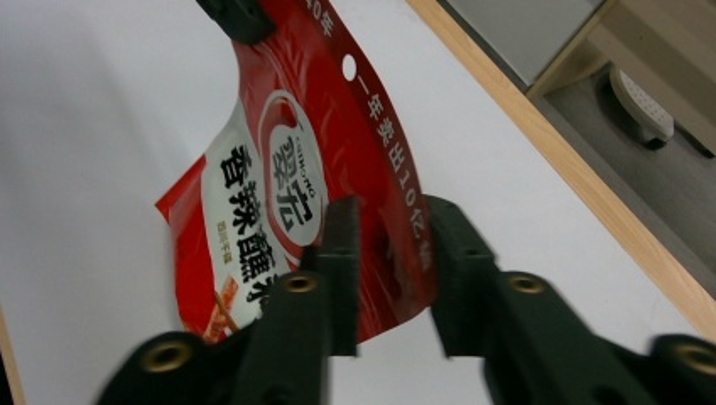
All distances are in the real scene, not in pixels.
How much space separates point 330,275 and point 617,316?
380 millimetres

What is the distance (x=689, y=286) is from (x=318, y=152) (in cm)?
49.6

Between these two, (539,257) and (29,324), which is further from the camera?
(539,257)

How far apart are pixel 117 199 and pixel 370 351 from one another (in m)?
0.221

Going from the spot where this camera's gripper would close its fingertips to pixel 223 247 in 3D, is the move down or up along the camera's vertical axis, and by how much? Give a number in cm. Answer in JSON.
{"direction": "down", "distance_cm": 2.0}

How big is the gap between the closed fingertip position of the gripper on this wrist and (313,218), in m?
0.053

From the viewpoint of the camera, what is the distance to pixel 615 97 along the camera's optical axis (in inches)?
67.55

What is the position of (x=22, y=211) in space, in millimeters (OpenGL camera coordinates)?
(-233, -7, -254)

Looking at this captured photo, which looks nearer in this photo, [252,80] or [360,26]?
[252,80]

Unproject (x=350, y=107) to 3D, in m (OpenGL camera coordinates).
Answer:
(-0.002, 0.029, -0.111)

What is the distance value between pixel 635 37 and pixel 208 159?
1.424 m

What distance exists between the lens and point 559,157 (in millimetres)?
469

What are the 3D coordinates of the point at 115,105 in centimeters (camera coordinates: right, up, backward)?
(-20.9, 8.4, -31.5)

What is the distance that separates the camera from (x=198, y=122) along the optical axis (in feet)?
1.080

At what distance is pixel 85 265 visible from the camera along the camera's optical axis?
0.247 metres

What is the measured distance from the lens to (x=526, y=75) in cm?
146.2

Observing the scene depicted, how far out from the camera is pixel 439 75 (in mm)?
457

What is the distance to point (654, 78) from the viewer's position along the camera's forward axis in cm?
114.4

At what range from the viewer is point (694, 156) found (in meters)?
1.638

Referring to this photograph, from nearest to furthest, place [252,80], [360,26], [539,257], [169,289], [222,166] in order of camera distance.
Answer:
[252,80], [222,166], [169,289], [539,257], [360,26]

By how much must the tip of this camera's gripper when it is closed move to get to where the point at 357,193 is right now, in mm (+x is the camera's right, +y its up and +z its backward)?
(-9, 9, -4)

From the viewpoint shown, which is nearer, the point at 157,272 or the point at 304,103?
the point at 304,103

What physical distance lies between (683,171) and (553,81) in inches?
27.48

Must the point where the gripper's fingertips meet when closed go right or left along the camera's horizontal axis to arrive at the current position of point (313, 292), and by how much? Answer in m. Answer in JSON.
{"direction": "left", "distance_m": 0.017}

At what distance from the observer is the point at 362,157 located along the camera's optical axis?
11.0cm

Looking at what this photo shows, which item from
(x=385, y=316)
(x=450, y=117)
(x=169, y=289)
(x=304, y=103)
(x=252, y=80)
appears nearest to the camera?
(x=385, y=316)

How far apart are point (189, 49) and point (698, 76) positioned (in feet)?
4.496
